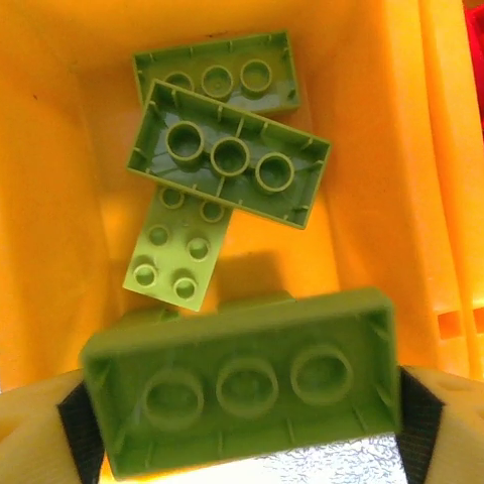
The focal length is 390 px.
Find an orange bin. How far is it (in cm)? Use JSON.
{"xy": [42, 110], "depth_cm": 12.5}
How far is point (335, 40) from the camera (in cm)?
13.0
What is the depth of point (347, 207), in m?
0.151
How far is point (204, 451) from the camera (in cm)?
8.6
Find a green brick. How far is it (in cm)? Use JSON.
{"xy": [237, 382], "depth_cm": 8.4}
